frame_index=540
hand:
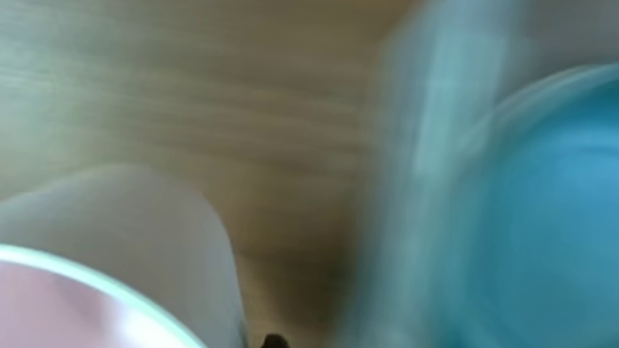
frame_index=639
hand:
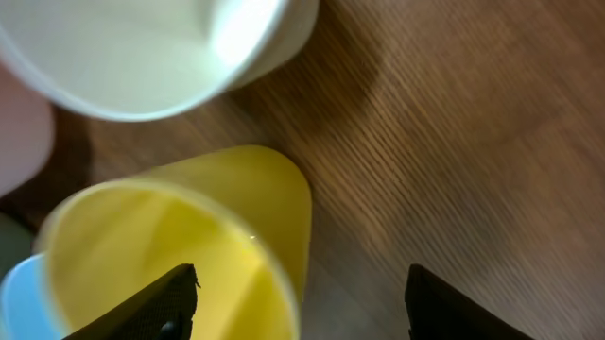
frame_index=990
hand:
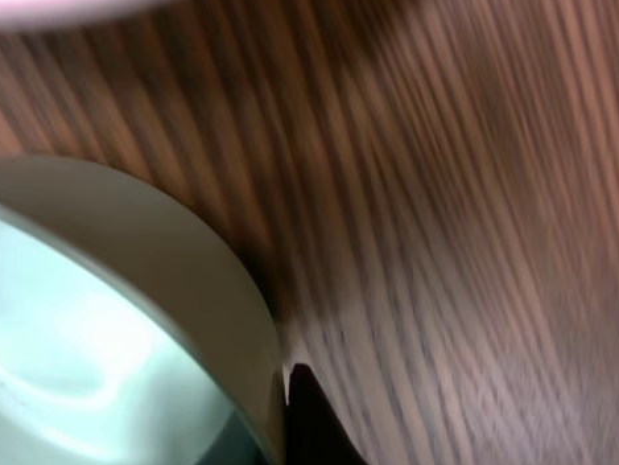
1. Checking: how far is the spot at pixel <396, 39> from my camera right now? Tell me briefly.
The depth of the spot at pixel <396, 39> is 3.2 inches.
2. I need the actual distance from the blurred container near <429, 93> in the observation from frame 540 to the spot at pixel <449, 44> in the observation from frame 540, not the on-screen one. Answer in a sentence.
The Euclidean distance from the blurred container near <429, 93> in the observation from frame 540 to the spot at pixel <449, 44> in the observation from frame 540 measures 1.2 inches.
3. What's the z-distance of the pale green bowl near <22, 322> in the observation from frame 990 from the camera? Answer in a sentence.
Measured from the camera, the pale green bowl near <22, 322> in the observation from frame 990 is 4.0 inches away.
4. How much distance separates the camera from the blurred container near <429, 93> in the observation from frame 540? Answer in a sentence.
The distance between the lens and the blurred container near <429, 93> in the observation from frame 540 is 11.8 inches.
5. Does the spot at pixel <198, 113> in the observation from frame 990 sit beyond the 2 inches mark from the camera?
yes
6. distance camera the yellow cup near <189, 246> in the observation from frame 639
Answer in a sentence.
The depth of the yellow cup near <189, 246> in the observation from frame 639 is 5.6 inches.
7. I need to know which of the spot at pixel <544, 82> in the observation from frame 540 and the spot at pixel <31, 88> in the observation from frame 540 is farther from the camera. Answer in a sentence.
In terms of distance to the camera, between the spot at pixel <544, 82> in the observation from frame 540 and the spot at pixel <31, 88> in the observation from frame 540 the larger belongs to the spot at pixel <544, 82> in the observation from frame 540.
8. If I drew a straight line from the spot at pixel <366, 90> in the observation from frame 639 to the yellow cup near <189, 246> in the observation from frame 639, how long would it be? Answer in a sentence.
Measured point to point, the spot at pixel <366, 90> in the observation from frame 639 and the yellow cup near <189, 246> in the observation from frame 639 are 4.3 inches apart.
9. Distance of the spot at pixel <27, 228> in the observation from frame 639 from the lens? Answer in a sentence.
Judging by eye, the spot at pixel <27, 228> in the observation from frame 639 is 7.9 inches from the camera.
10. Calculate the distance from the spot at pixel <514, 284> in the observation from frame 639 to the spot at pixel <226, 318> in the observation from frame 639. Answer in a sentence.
The distance separating the spot at pixel <514, 284> in the observation from frame 639 and the spot at pixel <226, 318> in the observation from frame 639 is roughly 5.4 inches.
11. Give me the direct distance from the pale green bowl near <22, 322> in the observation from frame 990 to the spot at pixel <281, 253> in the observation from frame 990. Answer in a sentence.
Between the pale green bowl near <22, 322> in the observation from frame 990 and the spot at pixel <281, 253> in the observation from frame 990, the distance is 2.6 inches.
